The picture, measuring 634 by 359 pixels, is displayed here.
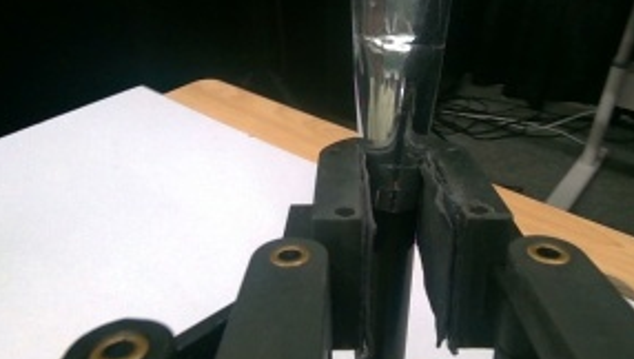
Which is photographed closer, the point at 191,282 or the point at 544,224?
the point at 191,282

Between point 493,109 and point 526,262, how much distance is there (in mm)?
2116

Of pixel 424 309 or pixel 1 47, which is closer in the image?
pixel 424 309

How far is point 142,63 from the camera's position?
45.28 inches

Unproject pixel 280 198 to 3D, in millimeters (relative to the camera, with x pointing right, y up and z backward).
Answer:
(-31, -16, -427)

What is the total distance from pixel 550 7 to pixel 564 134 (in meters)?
0.498

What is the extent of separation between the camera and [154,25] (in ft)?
3.755

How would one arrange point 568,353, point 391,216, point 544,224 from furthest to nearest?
point 544,224, point 391,216, point 568,353

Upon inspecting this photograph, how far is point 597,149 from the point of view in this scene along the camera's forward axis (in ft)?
5.085

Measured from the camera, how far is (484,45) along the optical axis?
2.044m

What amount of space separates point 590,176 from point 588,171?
18mm

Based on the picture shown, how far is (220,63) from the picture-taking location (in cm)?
137.5

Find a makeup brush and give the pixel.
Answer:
(397,83)

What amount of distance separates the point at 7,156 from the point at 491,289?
53.4 cm

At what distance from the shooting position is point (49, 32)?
0.948 metres

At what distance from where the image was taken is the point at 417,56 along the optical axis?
0.259 feet

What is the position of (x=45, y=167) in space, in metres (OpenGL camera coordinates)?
(-0.257, 0.012, -0.474)

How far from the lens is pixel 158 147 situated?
0.501 meters
